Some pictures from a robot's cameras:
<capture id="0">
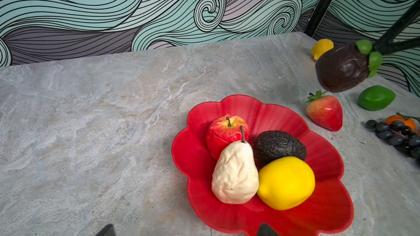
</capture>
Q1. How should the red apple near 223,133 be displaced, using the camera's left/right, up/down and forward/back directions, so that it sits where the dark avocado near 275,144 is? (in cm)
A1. Right 8.3 cm / down 1.7 cm / forward 0.8 cm.

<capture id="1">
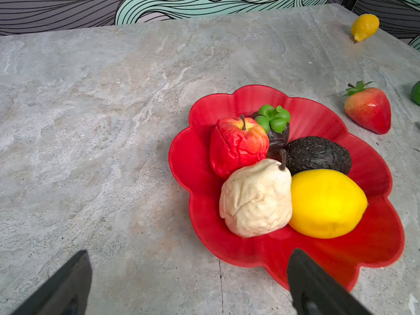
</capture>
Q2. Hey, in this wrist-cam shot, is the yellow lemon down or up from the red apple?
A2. Down.

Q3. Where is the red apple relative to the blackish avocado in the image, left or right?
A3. Left.

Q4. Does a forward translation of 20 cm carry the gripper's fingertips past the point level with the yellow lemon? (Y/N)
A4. Y.

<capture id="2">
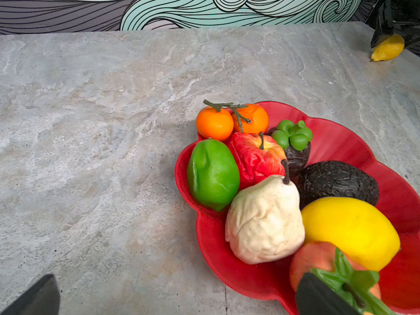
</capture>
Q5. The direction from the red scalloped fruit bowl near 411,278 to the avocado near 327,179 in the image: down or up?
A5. Up.

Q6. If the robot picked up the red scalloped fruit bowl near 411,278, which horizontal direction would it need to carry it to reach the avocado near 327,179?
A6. Left.

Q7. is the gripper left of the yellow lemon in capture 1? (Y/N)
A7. Y.

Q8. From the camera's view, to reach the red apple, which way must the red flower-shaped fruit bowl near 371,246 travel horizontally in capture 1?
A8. Left.

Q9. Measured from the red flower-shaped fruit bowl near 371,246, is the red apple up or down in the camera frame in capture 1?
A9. Up.

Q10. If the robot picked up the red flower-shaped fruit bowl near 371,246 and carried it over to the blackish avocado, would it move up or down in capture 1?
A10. Up.

